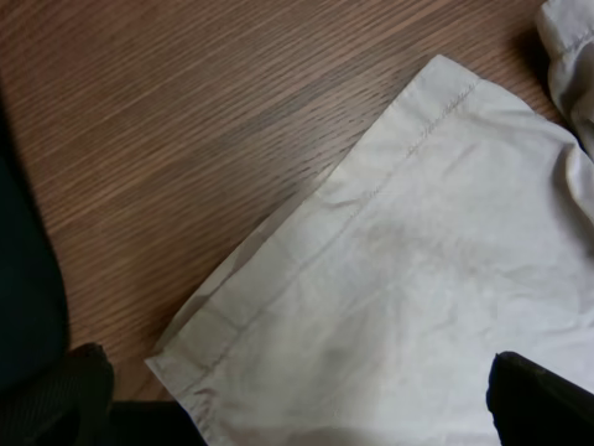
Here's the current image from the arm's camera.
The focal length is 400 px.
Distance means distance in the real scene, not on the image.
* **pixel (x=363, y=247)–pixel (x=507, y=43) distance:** 15.0 centimeters
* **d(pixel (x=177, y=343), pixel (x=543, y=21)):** 28.6 centimeters
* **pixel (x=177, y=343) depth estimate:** 24.2 centimeters
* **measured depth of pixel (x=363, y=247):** 24.1 centimeters
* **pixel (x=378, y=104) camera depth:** 23.9 centimeters
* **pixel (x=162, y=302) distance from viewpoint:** 24.2 centimeters
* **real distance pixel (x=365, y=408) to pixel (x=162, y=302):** 13.8 centimeters
